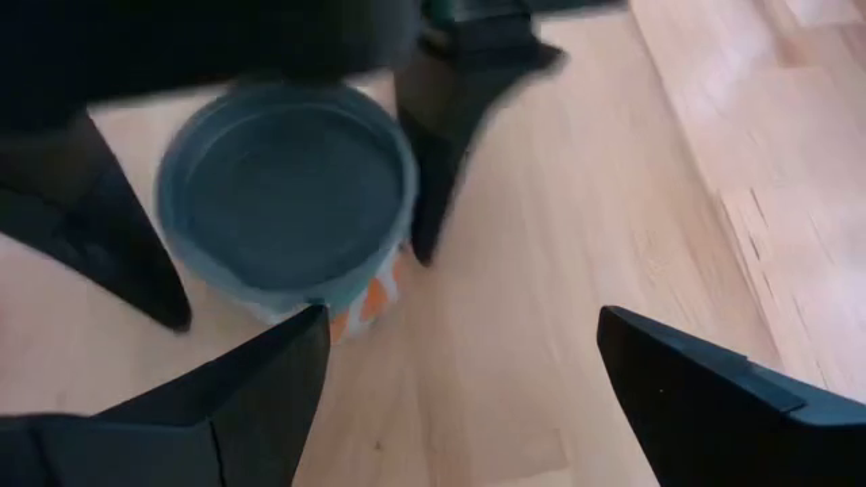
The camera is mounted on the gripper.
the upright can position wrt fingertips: 4.8 cm to the left, 2.9 cm up and 1.8 cm forward.
